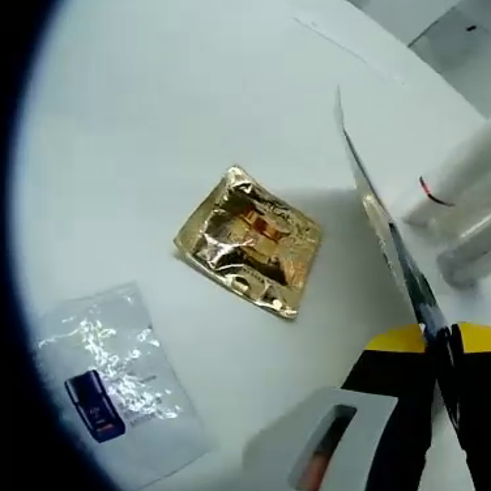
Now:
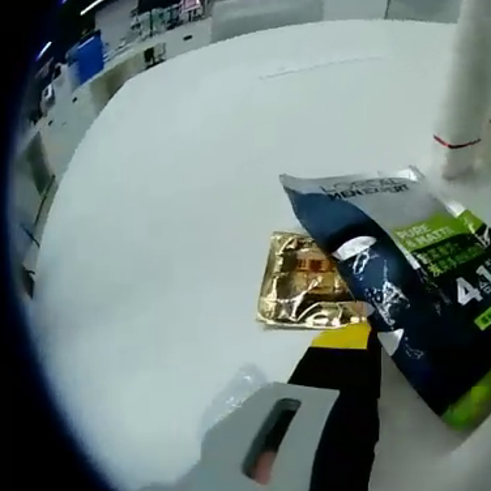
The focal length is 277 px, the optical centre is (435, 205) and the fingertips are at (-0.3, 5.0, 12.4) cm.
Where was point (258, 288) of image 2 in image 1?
[193, 209]
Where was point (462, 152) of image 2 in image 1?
[435, 207]
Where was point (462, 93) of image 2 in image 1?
[471, 160]
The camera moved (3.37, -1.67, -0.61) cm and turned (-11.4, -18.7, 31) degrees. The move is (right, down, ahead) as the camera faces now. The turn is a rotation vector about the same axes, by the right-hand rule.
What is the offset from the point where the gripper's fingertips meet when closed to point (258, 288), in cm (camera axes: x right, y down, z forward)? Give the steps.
Same point in image 1: (193, 209)
Lens distortion: too large to triangulate
Estimated depth ≈ 12.8 cm
Right of the camera ≈ -10.0 cm
Down from the camera ≈ 4.6 cm
Offset = (right, down, depth) - fingertips = (-10.0, 4.6, 12.8) - (-0.3, 5.0, 12.4) = (-9.7, -0.4, 0.4) cm
Between the fingers? no
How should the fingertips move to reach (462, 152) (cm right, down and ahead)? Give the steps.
Same point in image 1: (435, 207)
Lens distortion: small
Without the rotation = (435, 207) rotated by (11.4, 18.7, -31) degrees = (511, 126)
Shift in x = 511 - 462 = 49 px
Pixels from centre = 511 - 435 = 76 px
Depth = (focal length · move right - pixels from centre · move ahead) / shift = (277 · 3.37 - 76 · (-0.61)) / 49 = (933.49 - (-46.36)) / 49 = 979.85 / 49 = 20.0 cm
Right of the camera = (x - centre x) · depth / focal length = (462 - 435) · 20.0 / 277 = 1.9 cm
Down from the camera = (y - centre y) · depth / focal length = (152 - 205) · 20.0 / 277 = -3.8 cm
Offset = (right, down, depth) - fingertips = (1.9, -3.8, 20.0) - (-0.3, 5.0, 12.4) = (2.2, -8.8, 7.6) cm
Between the fingers? no
